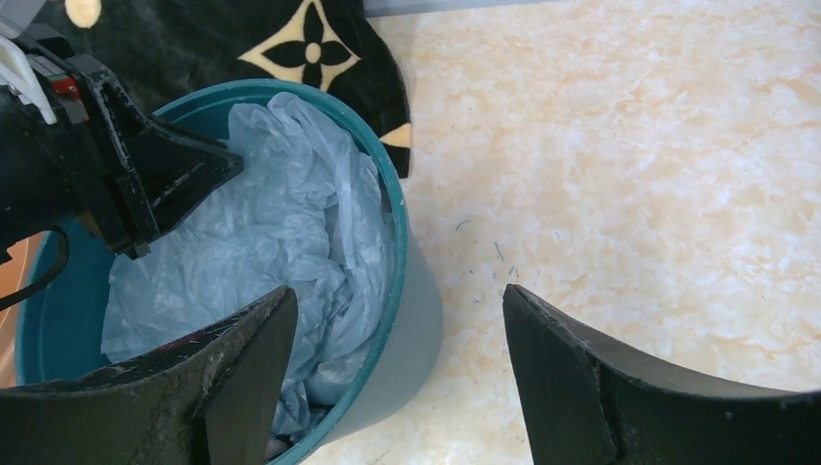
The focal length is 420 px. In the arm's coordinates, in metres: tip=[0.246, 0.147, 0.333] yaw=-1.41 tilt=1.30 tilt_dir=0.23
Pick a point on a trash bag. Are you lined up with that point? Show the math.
Trash bag: at (291, 228)
Where the gripper would land, going straight down: (481, 377)
Gap right in the image ~ -0.105 m
Gap up in the image ~ 0.082 m
Image right, in the arm's axes = (cos(yaw), sin(yaw)) = (cos(-1.41), sin(-1.41)) = (0.160, -0.987)
Image up, in the arm's axes = (-sin(yaw), cos(yaw)) = (0.987, 0.160)
Move = gap right * image right + gap up * image up = -0.105 * (0.160, -0.987) + 0.082 * (0.987, 0.160) = (0.064, 0.117) m
Goal = tip + move = (0.246, 0.147) + (0.064, 0.117) = (0.310, 0.264) m
Distance to move = sqrt(0.064**2 + 0.117**2) = 0.133 m
Lined up (within 0.02 m)? 0.133 >= 0.02, so no
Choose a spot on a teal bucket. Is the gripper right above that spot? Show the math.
Teal bucket: at (58, 354)
Where the gripper would land, going straight down: (481, 377)
Gap right in the image ~ -0.237 m
Gap up in the image ~ -0.004 m
Image right, in the arm's axes = (cos(yaw), sin(yaw)) = (cos(-1.41), sin(-1.41)) = (0.160, -0.987)
Image up, in the arm's axes = (-sin(yaw), cos(yaw)) = (0.987, 0.160)
Move = gap right * image right + gap up * image up = -0.237 * (0.160, -0.987) + (-0.004) * (0.987, 0.160) = (-0.042, 0.233) m
Goal = tip + move = (0.246, 0.147) + (-0.042, 0.233) = (0.204, 0.380) m
Distance to move = sqrt((-0.042)**2 + 0.233**2) = 0.237 m
Lined up (within 0.02 m)? 0.237 >= 0.02, so no
